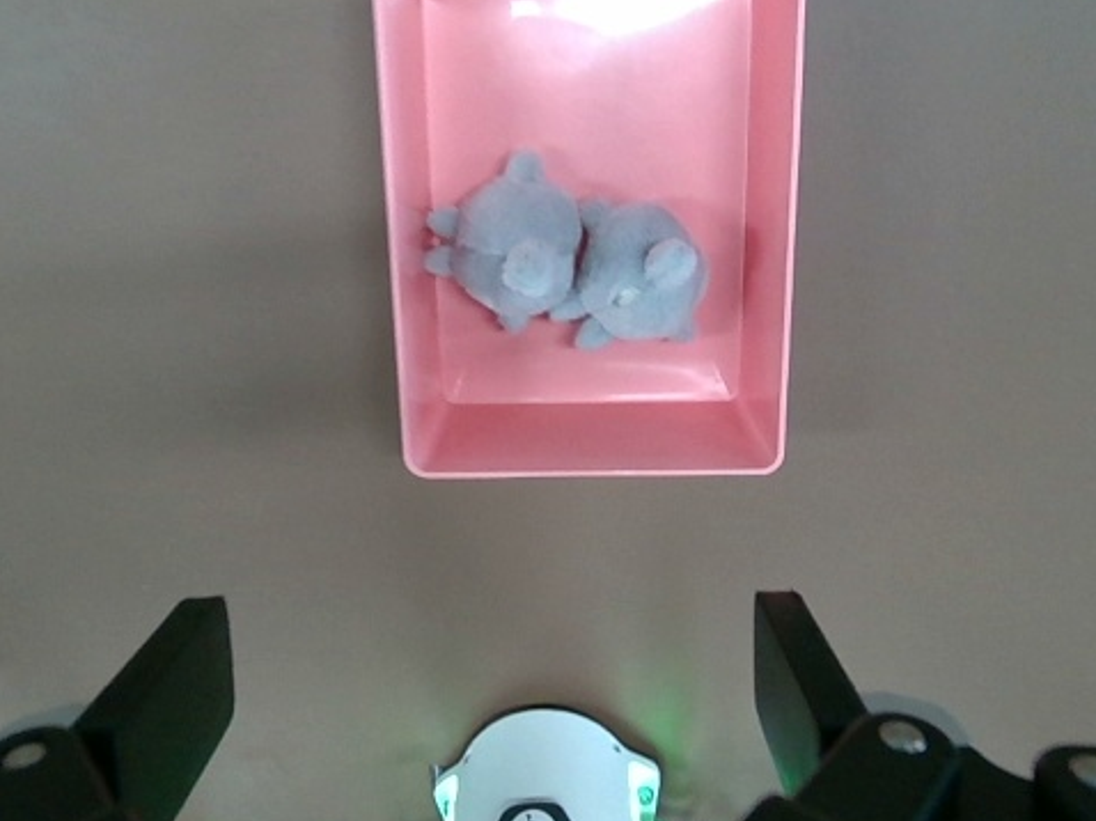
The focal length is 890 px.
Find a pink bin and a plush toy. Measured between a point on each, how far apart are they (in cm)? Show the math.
Pink bin: pixel (640, 63), depth: about 59.4 cm
Plush toy: pixel (512, 235), depth: about 55.5 cm
Gap in the image plane: about 14.5 cm
Depth gap = 59.4 - 55.5 = 3.9 cm
Straight-line distance = sqrt(gap in the image plane^2 + depth gap^2) = sqrt(14.5^2 + 3.9^2) = 15.0 cm
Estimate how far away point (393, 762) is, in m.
0.75
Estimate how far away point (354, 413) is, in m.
0.67
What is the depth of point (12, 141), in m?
0.62
